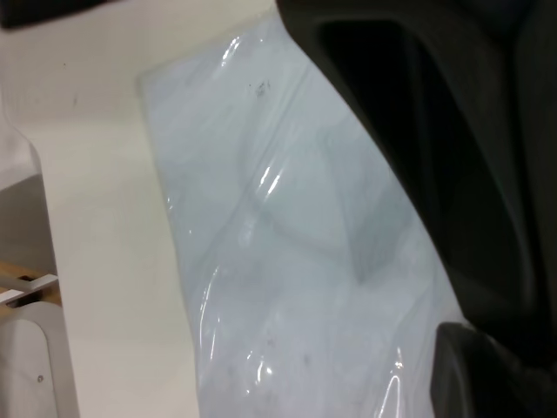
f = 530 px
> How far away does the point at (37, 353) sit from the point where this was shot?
About 590 mm.
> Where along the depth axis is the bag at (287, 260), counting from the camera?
About 306 mm.
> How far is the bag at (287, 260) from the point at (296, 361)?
About 56 mm.
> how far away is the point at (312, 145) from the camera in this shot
About 320 mm.
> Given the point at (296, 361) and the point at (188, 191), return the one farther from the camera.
The point at (188, 191).
